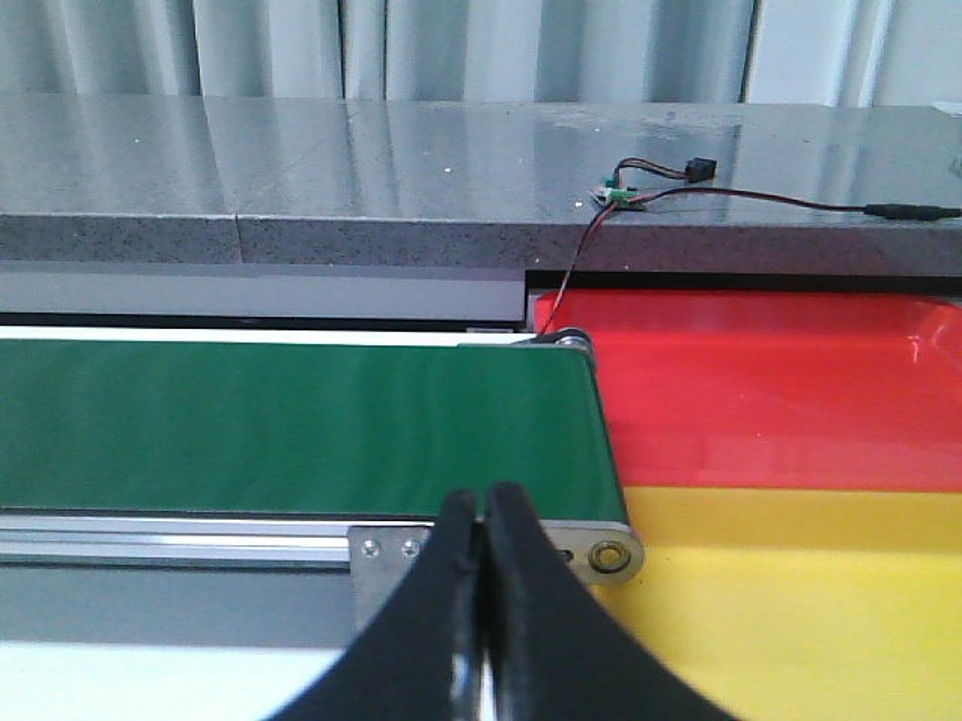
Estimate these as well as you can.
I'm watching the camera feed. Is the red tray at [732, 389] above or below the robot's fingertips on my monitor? Above.
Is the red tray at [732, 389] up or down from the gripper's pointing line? Down.
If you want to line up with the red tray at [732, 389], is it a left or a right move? Right.
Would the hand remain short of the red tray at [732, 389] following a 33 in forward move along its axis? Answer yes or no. No.
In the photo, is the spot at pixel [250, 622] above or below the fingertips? Below.
